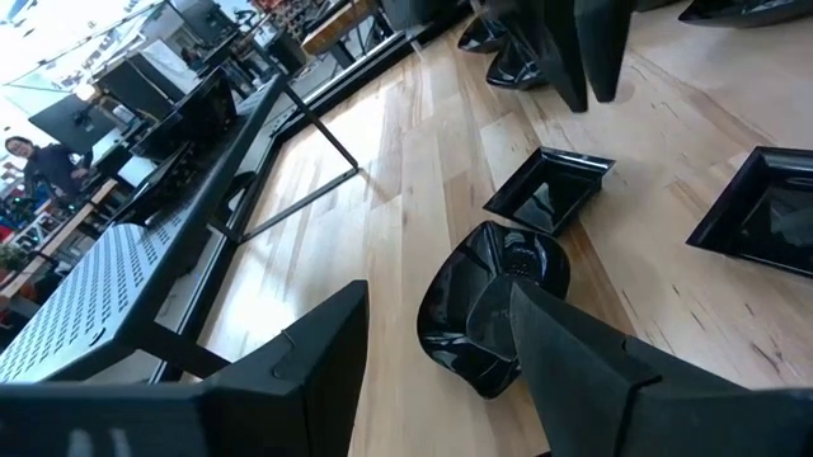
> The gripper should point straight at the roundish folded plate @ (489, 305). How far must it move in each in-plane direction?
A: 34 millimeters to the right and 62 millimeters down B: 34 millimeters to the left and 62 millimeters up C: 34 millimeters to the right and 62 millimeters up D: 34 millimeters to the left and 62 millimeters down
A
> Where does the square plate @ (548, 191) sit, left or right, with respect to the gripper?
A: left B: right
B
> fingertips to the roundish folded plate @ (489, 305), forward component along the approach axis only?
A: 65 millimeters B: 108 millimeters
B
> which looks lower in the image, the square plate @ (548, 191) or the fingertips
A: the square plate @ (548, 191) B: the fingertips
B
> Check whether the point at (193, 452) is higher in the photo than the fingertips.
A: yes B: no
B
